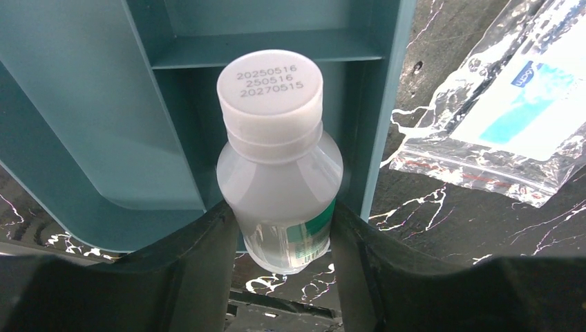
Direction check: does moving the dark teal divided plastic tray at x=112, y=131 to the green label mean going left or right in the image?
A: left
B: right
B
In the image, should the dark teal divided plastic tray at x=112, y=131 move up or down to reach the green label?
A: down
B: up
A
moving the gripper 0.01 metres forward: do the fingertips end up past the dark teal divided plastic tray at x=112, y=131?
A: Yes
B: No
B
